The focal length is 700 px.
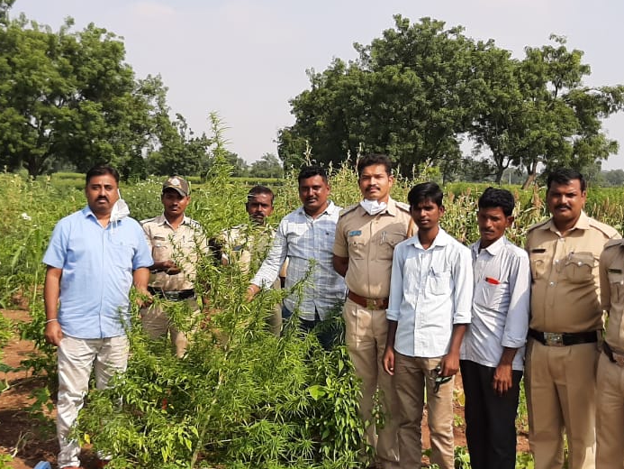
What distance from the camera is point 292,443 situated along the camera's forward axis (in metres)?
4.54

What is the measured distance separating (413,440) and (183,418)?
1526mm

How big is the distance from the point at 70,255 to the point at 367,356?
2.07 metres

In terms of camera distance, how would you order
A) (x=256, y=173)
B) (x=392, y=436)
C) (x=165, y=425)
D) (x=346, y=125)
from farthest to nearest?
(x=346, y=125), (x=256, y=173), (x=392, y=436), (x=165, y=425)

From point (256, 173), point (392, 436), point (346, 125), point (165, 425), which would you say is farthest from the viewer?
point (346, 125)

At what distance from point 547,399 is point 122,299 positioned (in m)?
2.72

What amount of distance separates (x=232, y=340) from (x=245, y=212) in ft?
2.87

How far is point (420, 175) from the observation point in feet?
46.3

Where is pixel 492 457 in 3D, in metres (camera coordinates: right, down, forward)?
(1.11, 1.38, 4.50)

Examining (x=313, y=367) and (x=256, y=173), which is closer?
(x=313, y=367)

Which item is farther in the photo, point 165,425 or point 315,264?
point 315,264

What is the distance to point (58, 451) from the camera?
4.83 meters

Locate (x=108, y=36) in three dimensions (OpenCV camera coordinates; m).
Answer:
(-12.02, -11.69, 40.38)

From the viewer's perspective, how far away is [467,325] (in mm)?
4513

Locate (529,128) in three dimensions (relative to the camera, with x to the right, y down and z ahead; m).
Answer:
(11.34, -5.57, 38.42)

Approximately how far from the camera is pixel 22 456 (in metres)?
4.94

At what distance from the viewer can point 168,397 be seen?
4280mm

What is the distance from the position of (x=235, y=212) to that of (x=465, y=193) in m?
5.95

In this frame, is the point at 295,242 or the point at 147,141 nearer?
the point at 295,242

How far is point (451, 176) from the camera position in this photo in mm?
41632

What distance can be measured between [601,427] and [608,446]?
0.37 ft

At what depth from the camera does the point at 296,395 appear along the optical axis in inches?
165

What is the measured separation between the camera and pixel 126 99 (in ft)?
130
